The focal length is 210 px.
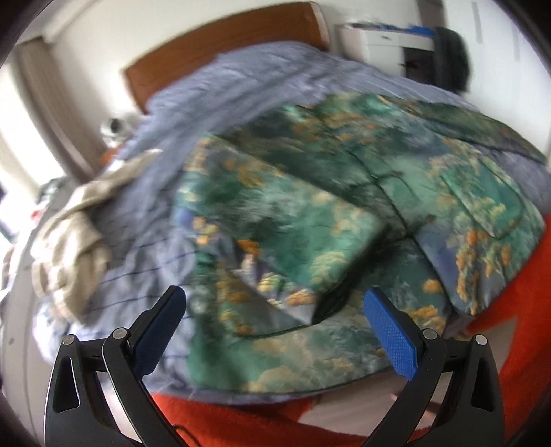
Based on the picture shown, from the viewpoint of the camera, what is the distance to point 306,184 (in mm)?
279

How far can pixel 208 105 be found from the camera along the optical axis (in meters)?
0.868

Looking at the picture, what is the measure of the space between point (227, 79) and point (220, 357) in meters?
1.511

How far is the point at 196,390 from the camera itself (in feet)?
0.590

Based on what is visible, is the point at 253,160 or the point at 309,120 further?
the point at 309,120

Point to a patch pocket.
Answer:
(486, 203)

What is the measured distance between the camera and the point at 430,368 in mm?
44

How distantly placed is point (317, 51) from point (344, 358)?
1.830 meters

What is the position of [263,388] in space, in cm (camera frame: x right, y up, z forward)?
(-1.0, -14.4, 15.1)

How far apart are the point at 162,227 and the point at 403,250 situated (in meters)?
0.384

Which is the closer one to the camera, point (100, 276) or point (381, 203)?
point (381, 203)

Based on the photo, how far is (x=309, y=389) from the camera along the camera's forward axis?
0.146m

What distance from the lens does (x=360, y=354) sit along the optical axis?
0.517 feet

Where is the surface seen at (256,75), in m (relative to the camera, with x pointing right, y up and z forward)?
(-0.113, 0.963, 1.089)

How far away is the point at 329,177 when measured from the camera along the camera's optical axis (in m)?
0.296

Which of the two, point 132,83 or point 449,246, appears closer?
point 449,246

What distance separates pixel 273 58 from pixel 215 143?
49.83 inches

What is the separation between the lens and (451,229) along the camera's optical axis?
192 millimetres

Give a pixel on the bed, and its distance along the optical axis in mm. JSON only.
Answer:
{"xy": [241, 86], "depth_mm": 983}
